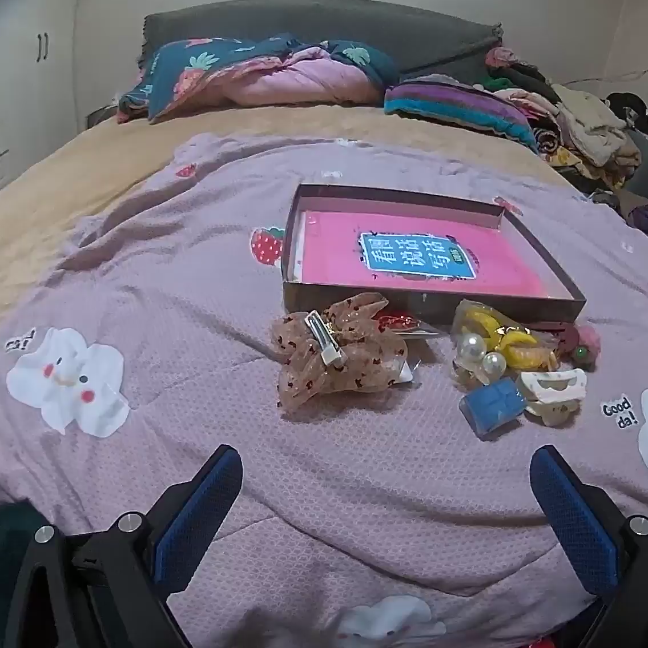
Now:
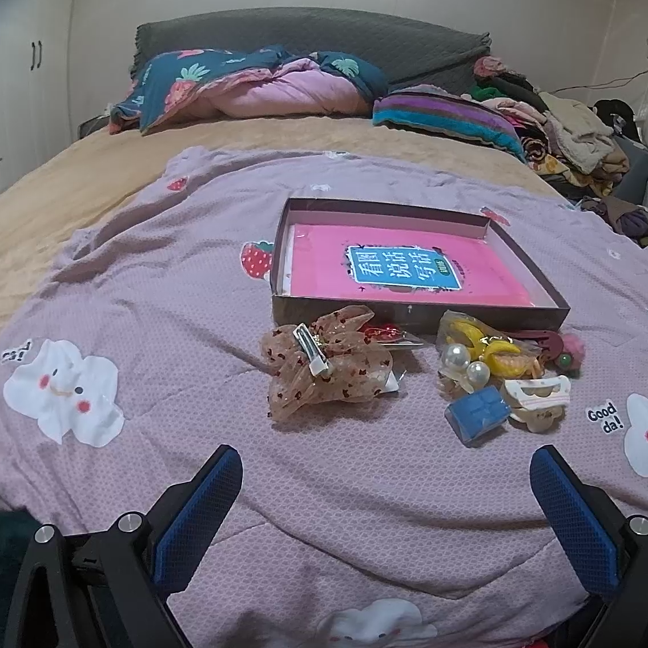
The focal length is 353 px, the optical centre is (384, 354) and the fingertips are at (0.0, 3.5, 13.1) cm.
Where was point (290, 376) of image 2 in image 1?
[301, 365]
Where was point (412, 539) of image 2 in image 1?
[424, 534]
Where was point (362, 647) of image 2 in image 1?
[370, 643]
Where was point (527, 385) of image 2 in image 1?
[543, 377]
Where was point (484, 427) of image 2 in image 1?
[499, 420]
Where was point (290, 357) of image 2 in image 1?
[302, 345]
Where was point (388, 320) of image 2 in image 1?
[402, 308]
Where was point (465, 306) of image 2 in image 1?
[480, 296]
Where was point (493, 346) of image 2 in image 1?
[509, 337]
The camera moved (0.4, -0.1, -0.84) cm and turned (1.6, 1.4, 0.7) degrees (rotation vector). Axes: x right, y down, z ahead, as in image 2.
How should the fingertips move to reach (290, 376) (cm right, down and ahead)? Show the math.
Match in image 1: (301, 365)
Lens distortion: small
With the camera's turn undone = (301, 365) rotated by (-1.6, -1.4, -0.7) degrees = (292, 376)
Disparity in x = 292 − 290 = 2 px, too small to triangulate
Depth ≈ 23.2 cm
Right of the camera = (x − centre x) × depth ÷ focal length = (290 − 384) × 23.2 ÷ 353 = -6.2 cm
Down from the camera = (y − centre y) × depth ÷ focal length = (376 − 354) × 23.2 ÷ 353 = 1.4 cm
From the fingertips = (right, down, depth) − fingertips = (-6.2, 1.4, 23.2) − (0.0, 3.5, 13.1) = (-6.2, -2.1, 10.1) cm
Would the fingertips close on that exact spot? no
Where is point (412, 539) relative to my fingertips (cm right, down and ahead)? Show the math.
Match in image 1: (424, 534)
Lens distortion: too large to triangulate
Depth ≈ 20.3 cm
Right of the camera ≈ 1.8 cm
Down from the camera ≈ 11.8 cm
From the fingertips = (right, down, depth) − fingertips = (1.8, 11.8, 20.3) − (0.0, 3.5, 13.1) = (1.8, 8.3, 7.2) cm
Would the fingertips close on that exact spot? no
